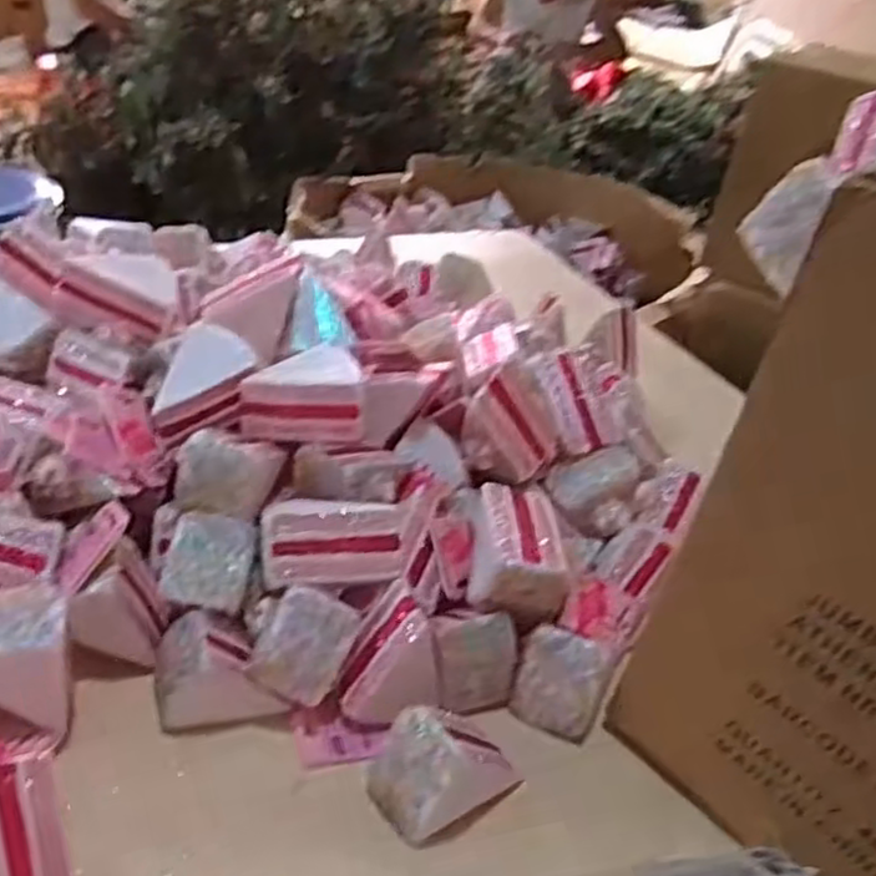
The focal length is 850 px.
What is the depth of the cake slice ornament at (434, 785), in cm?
51.6
